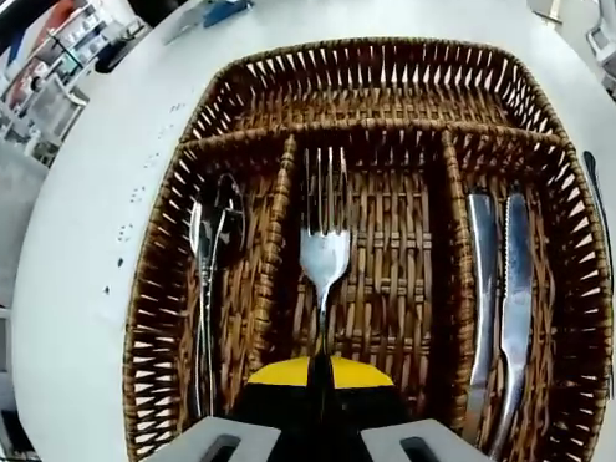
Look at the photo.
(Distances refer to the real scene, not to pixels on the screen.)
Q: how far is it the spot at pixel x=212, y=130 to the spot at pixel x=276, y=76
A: The 3D distance between the spot at pixel x=212, y=130 and the spot at pixel x=276, y=76 comes to 74 millimeters.
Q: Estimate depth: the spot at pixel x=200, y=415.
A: The camera's distance to the spot at pixel x=200, y=415 comes out to 127 millimeters.
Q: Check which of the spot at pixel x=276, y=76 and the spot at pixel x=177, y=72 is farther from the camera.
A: Seen from the camera, of the spot at pixel x=276, y=76 and the spot at pixel x=177, y=72 the further one is the spot at pixel x=177, y=72.
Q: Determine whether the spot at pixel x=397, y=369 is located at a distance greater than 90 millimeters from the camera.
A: Yep.
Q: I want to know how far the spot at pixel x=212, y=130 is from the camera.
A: The spot at pixel x=212, y=130 is at a depth of 189 millimeters.
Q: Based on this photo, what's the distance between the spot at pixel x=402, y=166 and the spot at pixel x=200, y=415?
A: Taking depth into account, the spot at pixel x=402, y=166 and the spot at pixel x=200, y=415 are 202 millimeters apart.
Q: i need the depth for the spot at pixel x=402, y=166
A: The spot at pixel x=402, y=166 is at a depth of 148 millimeters.
